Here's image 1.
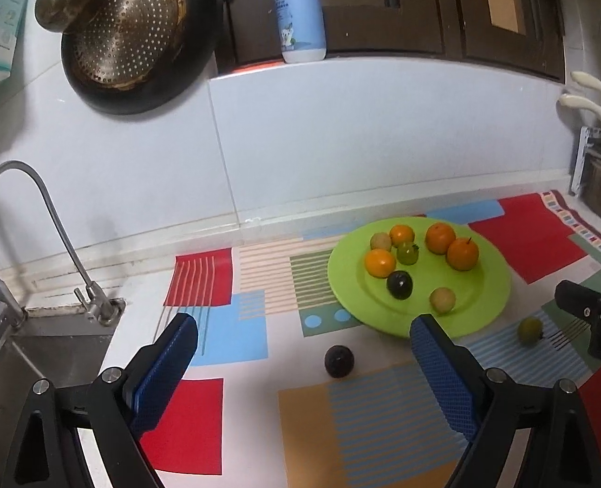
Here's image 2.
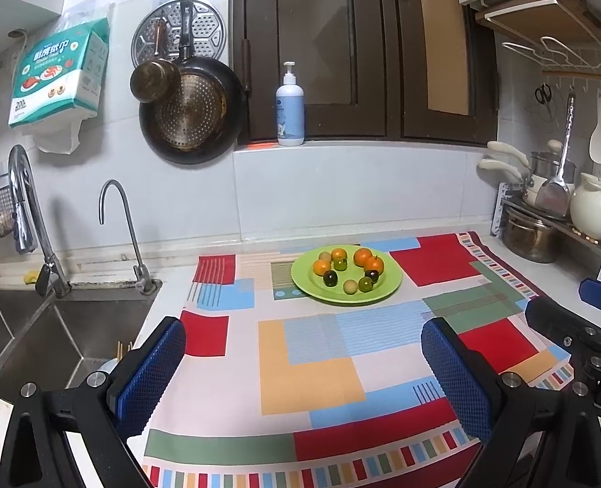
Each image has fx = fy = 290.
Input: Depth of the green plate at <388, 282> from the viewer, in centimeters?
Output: 51.7 centimeters
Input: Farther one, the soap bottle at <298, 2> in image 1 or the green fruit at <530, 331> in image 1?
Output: the soap bottle
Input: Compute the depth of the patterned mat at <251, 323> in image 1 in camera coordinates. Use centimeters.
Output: 29.2 centimeters
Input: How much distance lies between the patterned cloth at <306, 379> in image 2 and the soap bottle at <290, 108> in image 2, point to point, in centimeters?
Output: 49.6 centimeters
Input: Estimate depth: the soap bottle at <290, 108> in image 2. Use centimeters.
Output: 54.2 centimeters
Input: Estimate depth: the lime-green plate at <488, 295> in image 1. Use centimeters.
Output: 25.0 centimeters
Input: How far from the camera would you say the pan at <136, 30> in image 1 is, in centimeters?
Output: 20.5 centimeters
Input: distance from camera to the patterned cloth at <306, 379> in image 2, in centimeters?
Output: 33.9 centimeters
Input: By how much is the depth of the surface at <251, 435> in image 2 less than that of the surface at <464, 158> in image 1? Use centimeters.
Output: 12.3 centimeters
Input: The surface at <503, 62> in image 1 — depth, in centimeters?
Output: 35.3 centimeters
